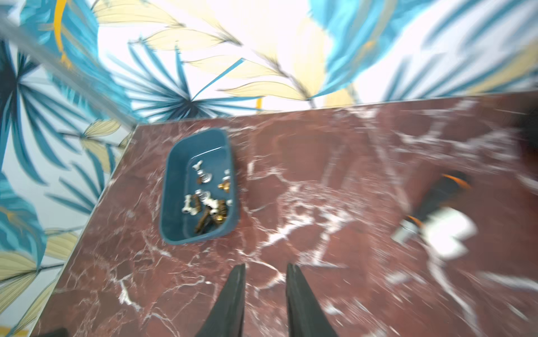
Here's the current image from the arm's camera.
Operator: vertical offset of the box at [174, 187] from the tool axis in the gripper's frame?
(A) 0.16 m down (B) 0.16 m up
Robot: (A)
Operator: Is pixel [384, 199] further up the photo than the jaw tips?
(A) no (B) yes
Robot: (B)
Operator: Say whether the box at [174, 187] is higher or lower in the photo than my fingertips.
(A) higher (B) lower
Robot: (A)
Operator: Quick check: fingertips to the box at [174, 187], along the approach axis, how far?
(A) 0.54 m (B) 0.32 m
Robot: (B)
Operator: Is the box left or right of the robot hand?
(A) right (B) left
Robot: (B)
